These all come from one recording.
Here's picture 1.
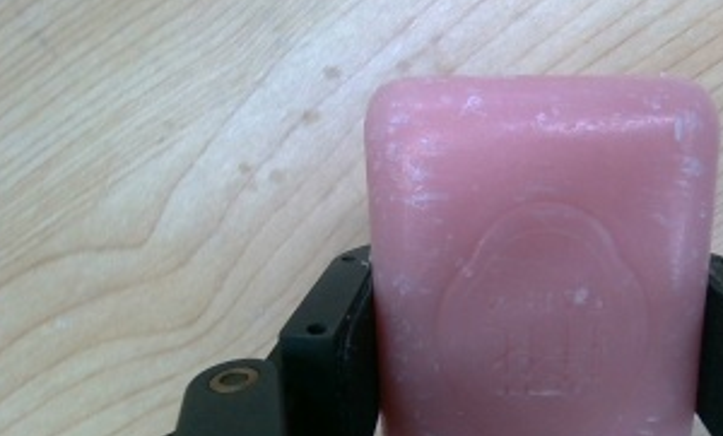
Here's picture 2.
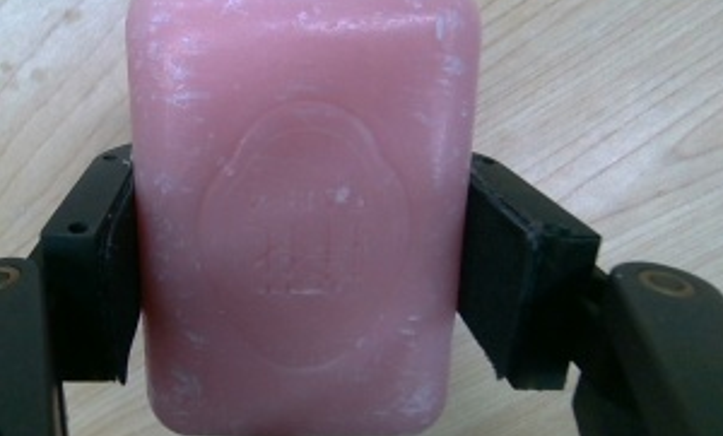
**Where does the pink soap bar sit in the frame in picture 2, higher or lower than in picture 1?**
higher

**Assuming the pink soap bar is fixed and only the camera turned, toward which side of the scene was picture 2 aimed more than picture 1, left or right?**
right

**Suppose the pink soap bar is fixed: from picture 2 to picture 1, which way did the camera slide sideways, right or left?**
left

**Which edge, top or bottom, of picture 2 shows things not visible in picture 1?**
bottom

